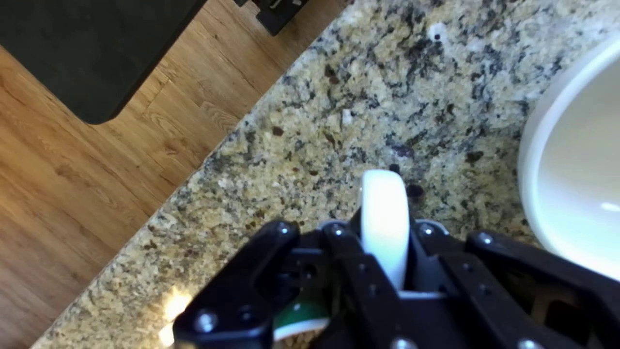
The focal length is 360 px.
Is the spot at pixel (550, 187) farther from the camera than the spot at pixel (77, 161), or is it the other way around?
The spot at pixel (77, 161).

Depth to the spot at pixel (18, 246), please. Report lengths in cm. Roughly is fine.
Approx. 157 centimeters.

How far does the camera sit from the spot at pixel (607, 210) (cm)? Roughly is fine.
Approx. 21 centimeters.

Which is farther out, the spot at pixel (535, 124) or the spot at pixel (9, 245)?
The spot at pixel (9, 245).

